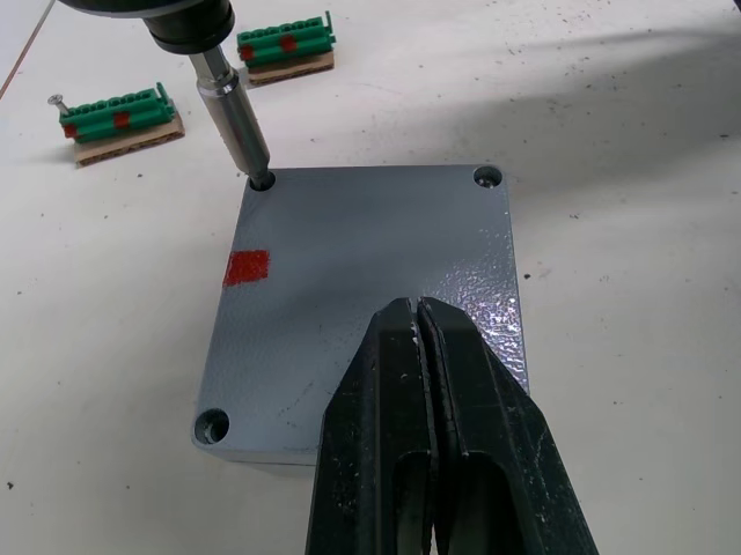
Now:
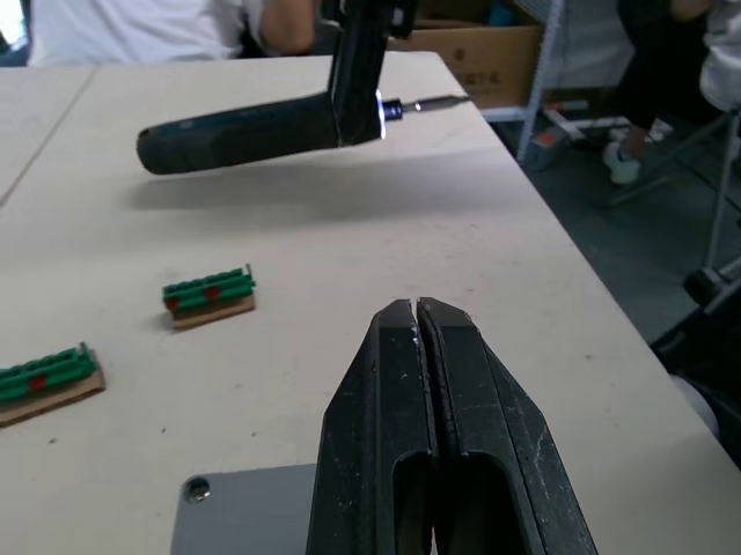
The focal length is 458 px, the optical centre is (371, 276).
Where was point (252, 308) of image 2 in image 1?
[332, 66]
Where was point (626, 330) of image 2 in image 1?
out of view
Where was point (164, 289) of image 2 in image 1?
[239, 36]
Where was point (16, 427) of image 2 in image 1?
[107, 162]
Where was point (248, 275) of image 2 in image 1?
[328, 27]
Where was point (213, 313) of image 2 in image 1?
[290, 69]
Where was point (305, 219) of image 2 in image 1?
out of view
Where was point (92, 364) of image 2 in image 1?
[170, 108]
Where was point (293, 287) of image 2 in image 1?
[377, 46]
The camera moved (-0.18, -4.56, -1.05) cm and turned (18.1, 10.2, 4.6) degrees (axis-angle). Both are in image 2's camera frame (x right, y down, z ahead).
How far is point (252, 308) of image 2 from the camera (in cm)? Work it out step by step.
Same point in image 1: (332, 66)
Lens distortion: small
With the camera's turn undone = (332, 66) rotated by (-18.1, -10.2, -4.6) degrees = (244, 226)
Disparity in y = 226 - 308 = -82 px
Pixels from centre = 226 - 276 = -50 px
Depth = (focal length * move down - pixels from centre * move ahead) / disparity = (458 * (-4.56) - (-50) * (-1.05)) / (-82) = (-2088.48 - 52.5) / (-82) = -2140.98 / (-82) = 26.1 cm
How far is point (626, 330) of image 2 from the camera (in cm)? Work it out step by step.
Same point in image 1: out of view, so can't triangulate
Estimated depth: about 25.6 cm
